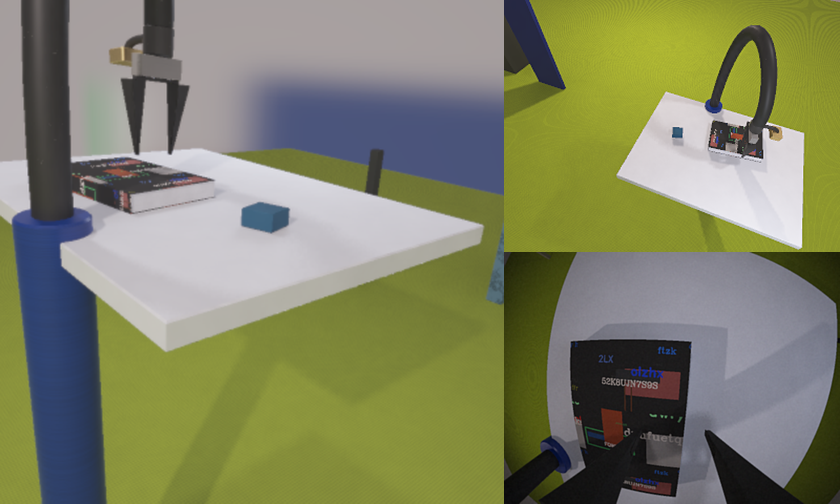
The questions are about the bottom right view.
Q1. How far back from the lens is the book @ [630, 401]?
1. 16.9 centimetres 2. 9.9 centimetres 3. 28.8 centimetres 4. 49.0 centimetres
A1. 1.

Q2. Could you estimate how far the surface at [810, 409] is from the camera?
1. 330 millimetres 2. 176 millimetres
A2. 2.

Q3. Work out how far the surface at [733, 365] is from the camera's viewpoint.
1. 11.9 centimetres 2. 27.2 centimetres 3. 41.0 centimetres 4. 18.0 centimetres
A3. 4.

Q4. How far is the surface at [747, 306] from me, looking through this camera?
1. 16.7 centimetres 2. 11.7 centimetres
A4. 1.

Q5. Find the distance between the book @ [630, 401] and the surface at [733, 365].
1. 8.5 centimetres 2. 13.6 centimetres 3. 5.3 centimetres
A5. 2.

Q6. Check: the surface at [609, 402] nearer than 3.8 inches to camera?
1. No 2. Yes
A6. 1.

